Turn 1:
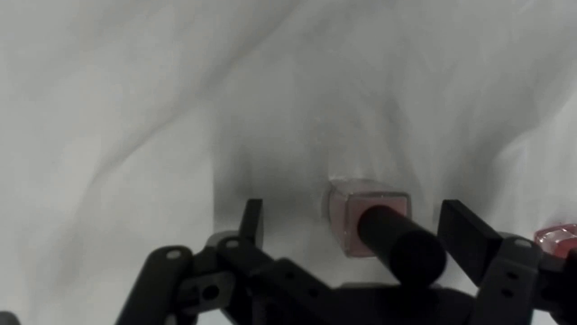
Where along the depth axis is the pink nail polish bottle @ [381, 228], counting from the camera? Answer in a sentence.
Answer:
The z-distance from the camera to the pink nail polish bottle @ [381, 228] is 0.130 m.
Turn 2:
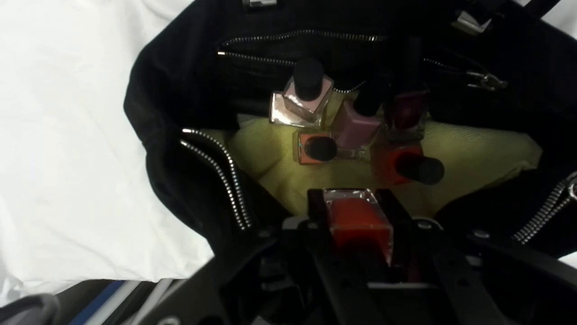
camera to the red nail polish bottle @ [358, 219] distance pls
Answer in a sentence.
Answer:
From the lens, the red nail polish bottle @ [358, 219] is about 0.138 m away.
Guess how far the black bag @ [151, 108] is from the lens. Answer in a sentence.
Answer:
The camera's distance to the black bag @ [151, 108] comes out to 0.170 m.
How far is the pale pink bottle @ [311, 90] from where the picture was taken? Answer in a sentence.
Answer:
The range from the camera to the pale pink bottle @ [311, 90] is 0.194 m.
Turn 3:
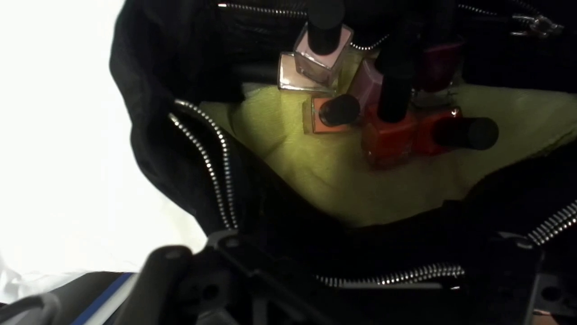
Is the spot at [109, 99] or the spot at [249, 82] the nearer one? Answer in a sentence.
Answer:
Of the spot at [109, 99] and the spot at [249, 82], nearest the camera position is the spot at [249, 82].
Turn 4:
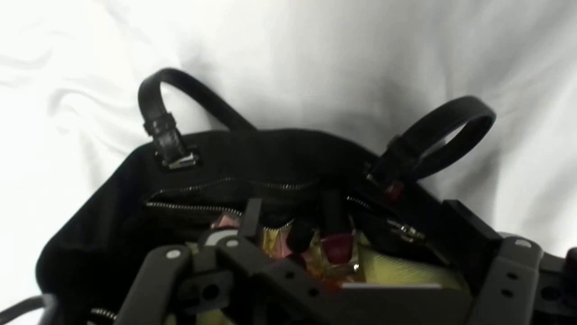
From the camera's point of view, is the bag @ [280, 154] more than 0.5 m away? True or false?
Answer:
false
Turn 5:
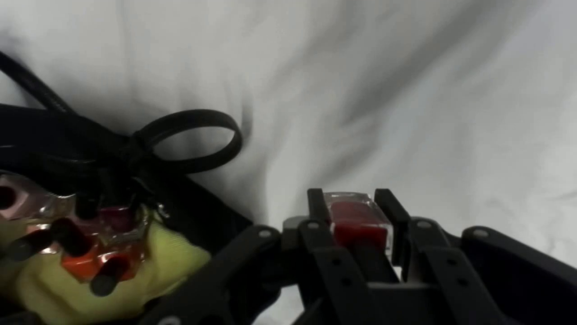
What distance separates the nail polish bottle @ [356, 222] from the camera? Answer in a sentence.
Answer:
Measured from the camera, the nail polish bottle @ [356, 222] is 0.143 m away.
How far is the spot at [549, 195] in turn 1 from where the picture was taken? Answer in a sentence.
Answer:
The z-distance from the camera to the spot at [549, 195] in turn 1 is 0.179 m.
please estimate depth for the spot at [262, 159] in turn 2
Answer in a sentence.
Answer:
Relative to the camera, the spot at [262, 159] in turn 2 sits at a depth of 0.293 m.
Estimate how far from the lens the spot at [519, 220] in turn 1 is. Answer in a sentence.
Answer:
Relative to the camera, the spot at [519, 220] in turn 1 sits at a depth of 0.182 m.
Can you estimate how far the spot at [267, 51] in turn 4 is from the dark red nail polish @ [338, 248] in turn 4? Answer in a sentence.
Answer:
The dark red nail polish @ [338, 248] in turn 4 and the spot at [267, 51] in turn 4 are 0.155 m apart.
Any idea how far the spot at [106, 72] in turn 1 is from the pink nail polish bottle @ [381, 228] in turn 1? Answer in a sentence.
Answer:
The distance of the spot at [106, 72] in turn 1 from the pink nail polish bottle @ [381, 228] in turn 1 is about 0.140 m.
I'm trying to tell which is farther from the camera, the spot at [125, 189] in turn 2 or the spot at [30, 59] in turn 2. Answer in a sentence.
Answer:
Comparing the spot at [30, 59] in turn 2 and the spot at [125, 189] in turn 2, the more distant object is the spot at [125, 189] in turn 2.
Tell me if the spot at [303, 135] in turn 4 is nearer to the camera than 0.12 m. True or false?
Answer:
false
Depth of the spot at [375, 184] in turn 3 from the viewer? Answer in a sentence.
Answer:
The spot at [375, 184] in turn 3 lies at roughly 0.245 m from the camera.
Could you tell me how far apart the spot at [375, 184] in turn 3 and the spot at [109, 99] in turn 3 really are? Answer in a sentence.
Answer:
The Euclidean distance from the spot at [375, 184] in turn 3 to the spot at [109, 99] in turn 3 measures 0.259 m.
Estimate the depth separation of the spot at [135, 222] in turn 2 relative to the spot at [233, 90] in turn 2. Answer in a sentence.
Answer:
Behind the spot at [233, 90] in turn 2, at a greater camera distance, sits the spot at [135, 222] in turn 2, by 0.155 m.
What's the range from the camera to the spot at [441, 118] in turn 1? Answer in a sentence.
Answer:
Looking through the camera, the spot at [441, 118] in turn 1 is about 0.167 m away.
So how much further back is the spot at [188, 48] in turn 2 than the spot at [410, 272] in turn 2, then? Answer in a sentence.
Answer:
Relative to the spot at [410, 272] in turn 2, the spot at [188, 48] in turn 2 is further back by 0.058 m.
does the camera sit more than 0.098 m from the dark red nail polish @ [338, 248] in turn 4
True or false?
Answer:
true
